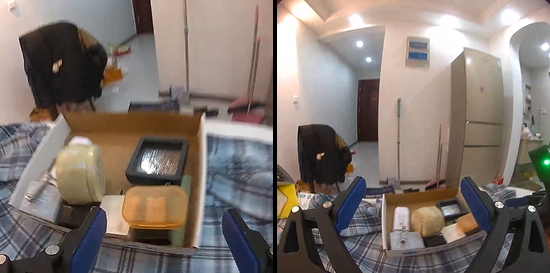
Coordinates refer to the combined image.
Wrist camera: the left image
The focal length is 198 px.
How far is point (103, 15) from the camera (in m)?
2.45
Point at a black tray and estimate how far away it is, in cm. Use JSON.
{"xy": [158, 159], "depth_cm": 25.7}
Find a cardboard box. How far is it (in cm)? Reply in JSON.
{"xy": [131, 127], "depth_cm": 30.9}
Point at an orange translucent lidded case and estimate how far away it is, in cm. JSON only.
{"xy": [153, 206], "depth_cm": 18.2}
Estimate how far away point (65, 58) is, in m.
1.11
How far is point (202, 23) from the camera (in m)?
1.17
